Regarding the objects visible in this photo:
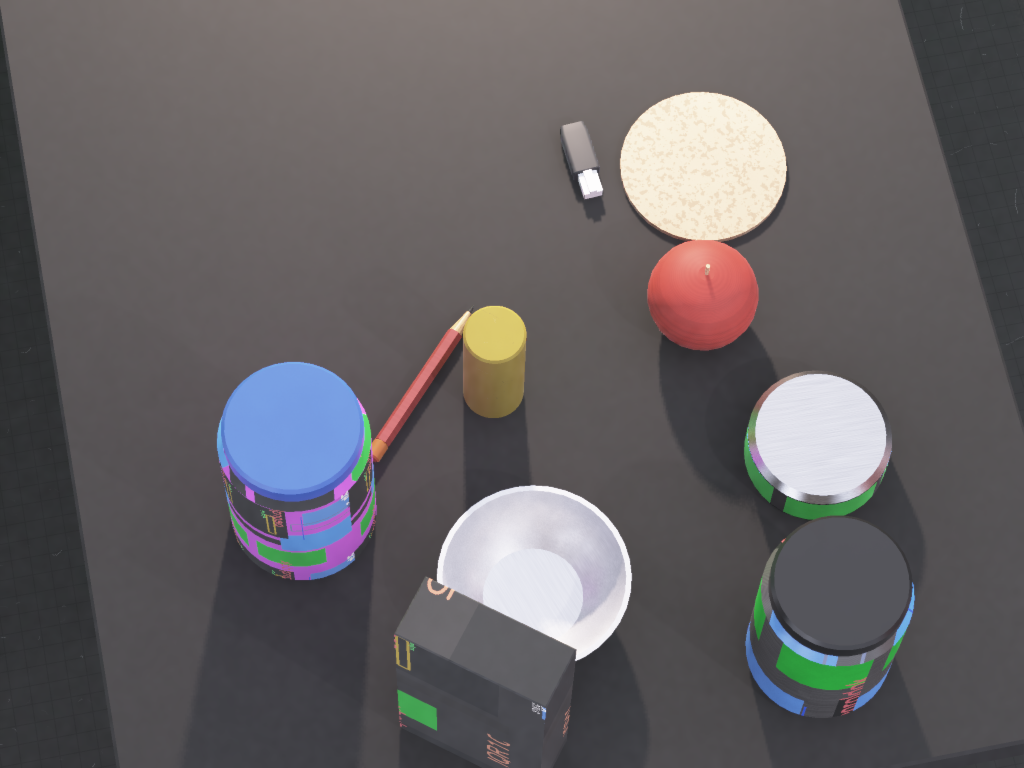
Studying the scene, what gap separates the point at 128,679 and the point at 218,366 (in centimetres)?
20.2

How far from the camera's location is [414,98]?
6.192 ft

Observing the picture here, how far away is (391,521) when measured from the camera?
1.78 metres

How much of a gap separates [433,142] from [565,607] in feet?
1.04

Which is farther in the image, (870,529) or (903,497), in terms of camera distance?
(903,497)

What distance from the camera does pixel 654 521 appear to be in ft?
5.84

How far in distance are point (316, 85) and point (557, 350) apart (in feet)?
0.77

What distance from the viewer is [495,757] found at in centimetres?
168.6

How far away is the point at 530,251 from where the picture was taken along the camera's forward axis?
184.7 cm

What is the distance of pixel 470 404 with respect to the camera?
1798 mm

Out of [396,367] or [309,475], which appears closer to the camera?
[309,475]

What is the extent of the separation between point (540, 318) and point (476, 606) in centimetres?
30.0

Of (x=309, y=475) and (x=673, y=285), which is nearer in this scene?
(x=309, y=475)

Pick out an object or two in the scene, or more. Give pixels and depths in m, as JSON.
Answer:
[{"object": "pencil", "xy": [418, 387], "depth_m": 1.801}, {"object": "plug", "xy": [581, 158], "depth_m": 1.859}]

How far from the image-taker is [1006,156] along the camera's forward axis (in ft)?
8.50

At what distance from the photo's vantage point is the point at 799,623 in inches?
64.01

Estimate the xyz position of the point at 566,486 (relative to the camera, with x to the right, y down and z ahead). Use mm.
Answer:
(32, 61, 1787)

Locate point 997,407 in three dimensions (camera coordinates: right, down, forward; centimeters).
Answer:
(29.2, 1.4, 181.1)
